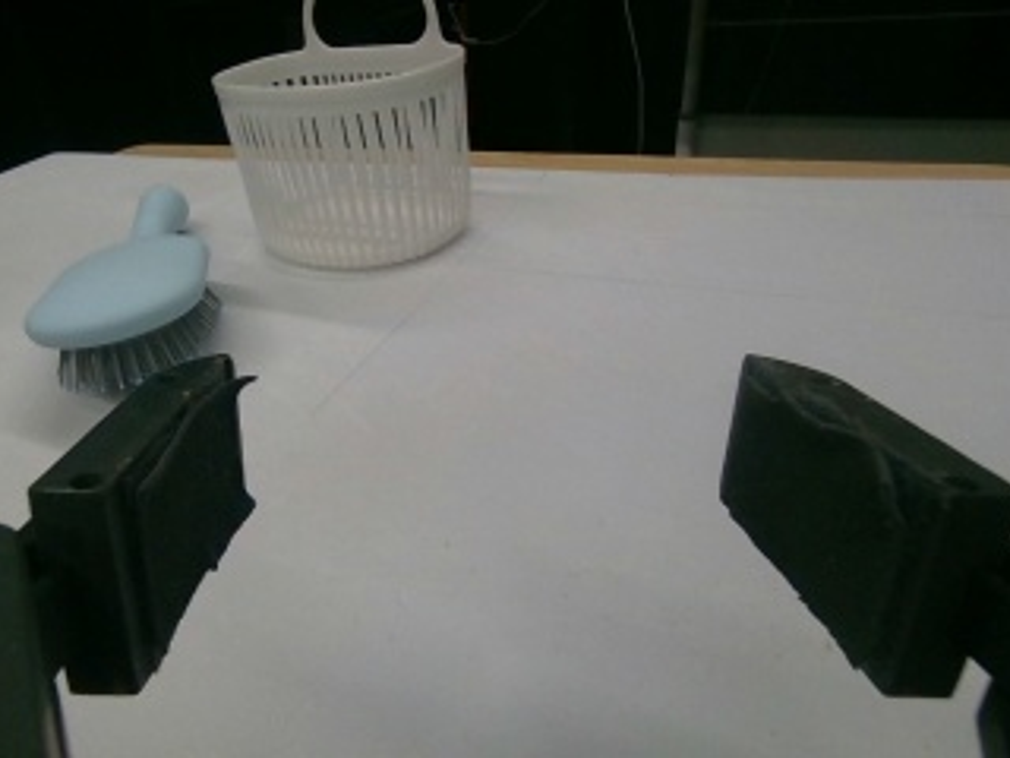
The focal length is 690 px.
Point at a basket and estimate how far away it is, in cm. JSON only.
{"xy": [342, 115], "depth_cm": 30.9}
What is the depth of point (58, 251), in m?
0.446
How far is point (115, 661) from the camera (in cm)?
6.8
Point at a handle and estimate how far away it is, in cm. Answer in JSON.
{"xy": [162, 213], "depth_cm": 40.0}
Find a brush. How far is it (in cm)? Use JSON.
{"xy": [124, 311], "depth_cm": 25.5}
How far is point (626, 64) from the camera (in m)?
1.552
